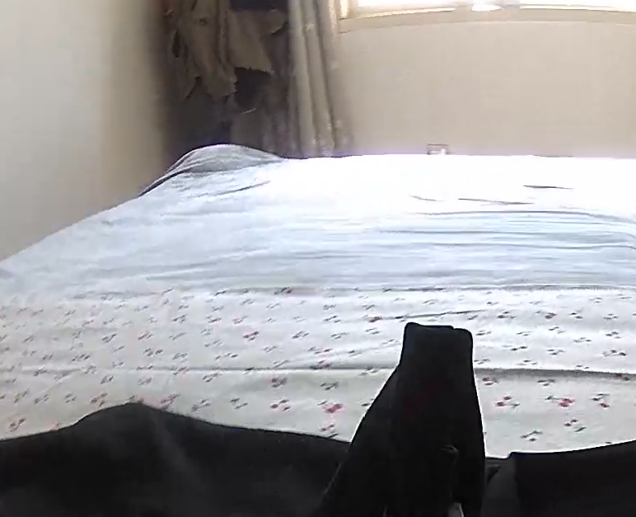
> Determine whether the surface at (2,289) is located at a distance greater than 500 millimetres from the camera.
Yes
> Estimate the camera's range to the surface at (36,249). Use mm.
It's roughly 1070 millimetres from the lens.
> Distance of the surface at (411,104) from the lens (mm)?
The surface at (411,104) sits about 2449 millimetres away.
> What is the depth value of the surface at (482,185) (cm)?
113.0 centimetres or so.
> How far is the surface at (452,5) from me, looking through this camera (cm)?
233.5 centimetres, roughly.
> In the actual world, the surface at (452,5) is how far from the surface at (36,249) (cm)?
Looks like 191.1 centimetres.
